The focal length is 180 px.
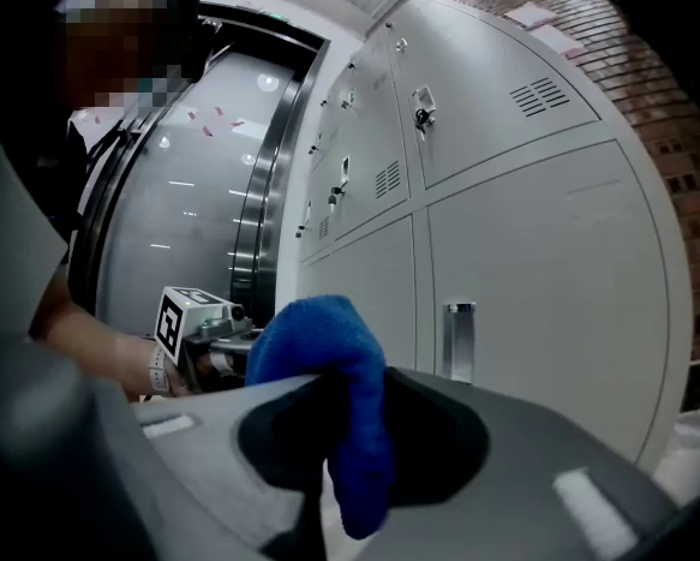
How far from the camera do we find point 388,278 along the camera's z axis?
1.004 feet

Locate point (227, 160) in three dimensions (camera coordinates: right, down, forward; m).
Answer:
(-0.705, -0.671, 0.818)

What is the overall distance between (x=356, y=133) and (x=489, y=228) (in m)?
0.53

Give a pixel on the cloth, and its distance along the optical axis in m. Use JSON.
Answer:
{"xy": [365, 411], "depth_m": 0.087}

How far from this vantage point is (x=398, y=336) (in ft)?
0.90

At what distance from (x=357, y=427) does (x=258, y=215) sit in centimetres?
96.4

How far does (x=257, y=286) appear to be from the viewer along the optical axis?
0.69 metres

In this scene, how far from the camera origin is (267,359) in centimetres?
8.3

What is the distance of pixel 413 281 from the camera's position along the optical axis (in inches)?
10.22

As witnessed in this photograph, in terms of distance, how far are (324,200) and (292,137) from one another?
61.4 centimetres

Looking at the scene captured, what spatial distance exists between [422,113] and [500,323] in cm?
34.2

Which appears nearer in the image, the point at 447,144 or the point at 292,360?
the point at 292,360

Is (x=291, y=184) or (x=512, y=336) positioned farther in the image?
(x=291, y=184)

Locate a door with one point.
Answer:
(544, 261)

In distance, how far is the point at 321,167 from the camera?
2.292ft

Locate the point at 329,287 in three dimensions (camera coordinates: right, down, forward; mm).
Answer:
(-55, 20, 490)

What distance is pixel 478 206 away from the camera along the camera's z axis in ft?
0.60

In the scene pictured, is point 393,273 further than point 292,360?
Yes

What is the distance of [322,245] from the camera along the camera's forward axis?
0.56 m
